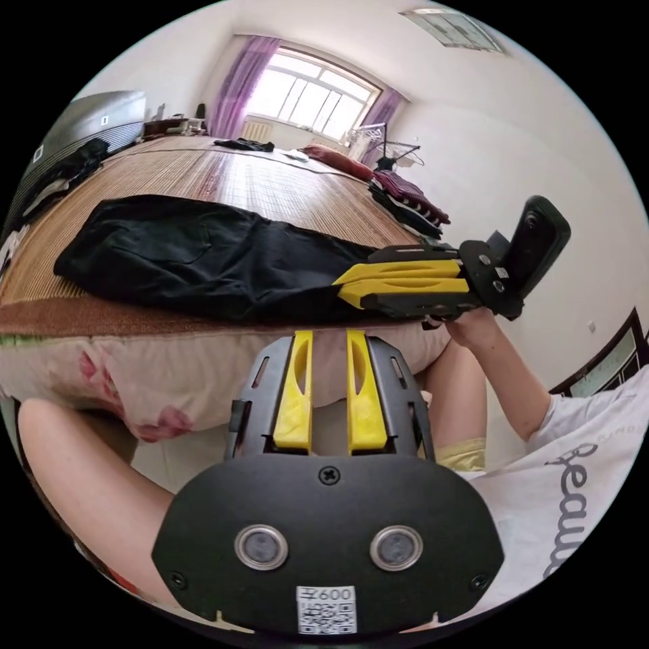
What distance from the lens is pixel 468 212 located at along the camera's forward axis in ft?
8.666

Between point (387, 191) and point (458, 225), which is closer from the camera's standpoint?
point (387, 191)

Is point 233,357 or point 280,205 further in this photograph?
point 280,205

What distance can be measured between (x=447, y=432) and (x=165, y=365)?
0.650m

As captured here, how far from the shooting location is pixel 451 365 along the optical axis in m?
0.562

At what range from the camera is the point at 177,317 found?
0.793 feet

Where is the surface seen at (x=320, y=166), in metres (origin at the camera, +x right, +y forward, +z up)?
(-0.075, 1.401, 1.522)

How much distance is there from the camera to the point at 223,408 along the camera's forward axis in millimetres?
286

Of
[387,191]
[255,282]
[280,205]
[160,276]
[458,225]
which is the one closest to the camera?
[160,276]

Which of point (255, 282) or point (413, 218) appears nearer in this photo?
point (255, 282)

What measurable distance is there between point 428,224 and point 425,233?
0.068 metres

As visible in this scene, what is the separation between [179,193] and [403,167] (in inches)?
199.14

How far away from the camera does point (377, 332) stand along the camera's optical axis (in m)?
0.442

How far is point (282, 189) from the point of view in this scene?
0.724 m

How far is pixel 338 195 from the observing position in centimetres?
97.1

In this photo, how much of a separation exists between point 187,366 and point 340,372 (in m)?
0.294

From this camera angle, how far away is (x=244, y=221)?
421 mm

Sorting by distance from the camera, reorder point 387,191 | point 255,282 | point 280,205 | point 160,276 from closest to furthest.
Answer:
1. point 160,276
2. point 255,282
3. point 280,205
4. point 387,191

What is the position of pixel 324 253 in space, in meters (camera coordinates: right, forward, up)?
(-0.011, 0.504, 0.212)

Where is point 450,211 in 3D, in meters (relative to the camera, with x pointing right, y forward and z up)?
(2.436, 2.939, 2.363)

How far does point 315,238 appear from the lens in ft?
1.737

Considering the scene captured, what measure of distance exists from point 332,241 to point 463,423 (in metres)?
0.659

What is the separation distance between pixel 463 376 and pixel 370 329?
0.378m
